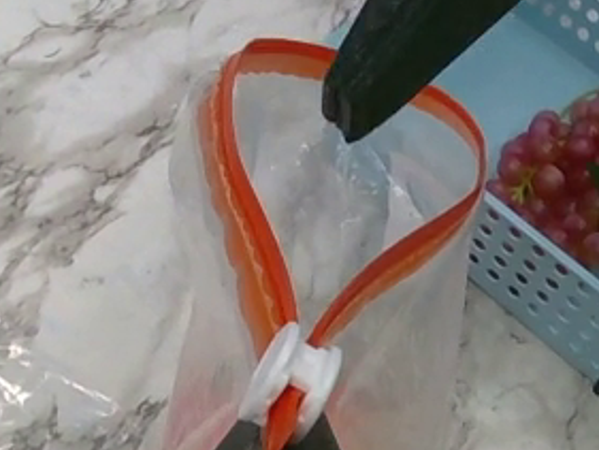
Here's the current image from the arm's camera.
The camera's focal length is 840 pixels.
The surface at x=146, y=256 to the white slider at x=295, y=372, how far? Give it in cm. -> 37.4 centimetres
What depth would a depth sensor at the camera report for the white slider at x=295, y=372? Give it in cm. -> 11.8 centimetres
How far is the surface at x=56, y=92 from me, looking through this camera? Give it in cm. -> 54.1 centimetres
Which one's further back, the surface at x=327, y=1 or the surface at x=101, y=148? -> The surface at x=327, y=1
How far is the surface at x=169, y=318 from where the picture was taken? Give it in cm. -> 46.1 centimetres
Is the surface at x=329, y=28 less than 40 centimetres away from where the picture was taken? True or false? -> False
